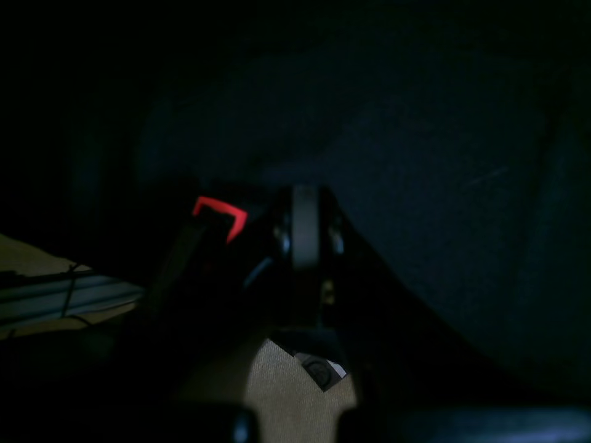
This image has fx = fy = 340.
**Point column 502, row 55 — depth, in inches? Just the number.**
6.0

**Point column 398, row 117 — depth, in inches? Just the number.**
6.5

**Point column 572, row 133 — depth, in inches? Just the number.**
5.6

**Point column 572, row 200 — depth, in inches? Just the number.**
5.6

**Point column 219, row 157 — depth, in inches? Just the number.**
7.6

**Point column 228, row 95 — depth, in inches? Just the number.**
7.6

